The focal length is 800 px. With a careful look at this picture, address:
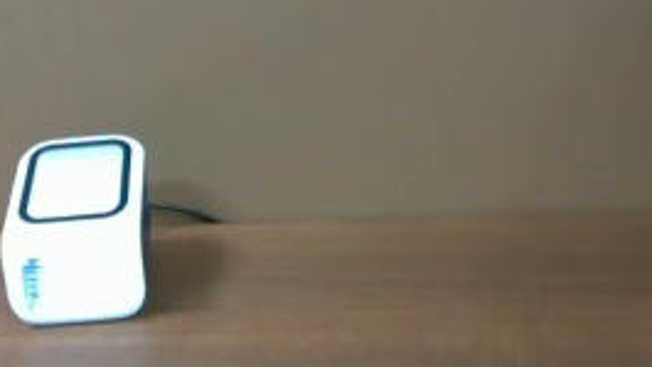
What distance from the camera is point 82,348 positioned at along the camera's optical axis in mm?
475

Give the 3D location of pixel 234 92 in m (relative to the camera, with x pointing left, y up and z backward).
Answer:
(0.069, 0.067, -0.602)

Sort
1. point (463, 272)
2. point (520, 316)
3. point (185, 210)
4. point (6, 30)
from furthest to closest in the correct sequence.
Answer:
1. point (185, 210)
2. point (6, 30)
3. point (463, 272)
4. point (520, 316)

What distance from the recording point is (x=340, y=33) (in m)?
0.585

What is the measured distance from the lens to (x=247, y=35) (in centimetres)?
58.6

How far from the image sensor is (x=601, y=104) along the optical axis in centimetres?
60.2

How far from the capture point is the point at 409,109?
0.605m

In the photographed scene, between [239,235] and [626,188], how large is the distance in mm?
295

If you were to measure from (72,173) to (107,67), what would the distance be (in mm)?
99

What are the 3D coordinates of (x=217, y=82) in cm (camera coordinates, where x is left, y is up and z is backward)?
(8.2, 7.4, -59.8)

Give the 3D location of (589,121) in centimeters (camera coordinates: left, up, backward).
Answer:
(-19.0, 4.4, -60.7)

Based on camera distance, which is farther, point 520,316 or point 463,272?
point 463,272

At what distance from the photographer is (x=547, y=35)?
0.584m

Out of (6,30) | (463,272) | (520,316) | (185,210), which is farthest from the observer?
(185,210)

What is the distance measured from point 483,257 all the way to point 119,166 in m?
0.261

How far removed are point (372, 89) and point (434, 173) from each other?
8.1 centimetres

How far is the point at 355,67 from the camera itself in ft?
1.948

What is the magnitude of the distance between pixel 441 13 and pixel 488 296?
0.202 metres

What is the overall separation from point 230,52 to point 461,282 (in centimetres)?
23.3

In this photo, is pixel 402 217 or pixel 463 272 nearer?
pixel 463 272

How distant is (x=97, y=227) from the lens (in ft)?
1.619

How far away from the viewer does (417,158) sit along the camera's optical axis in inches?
24.37
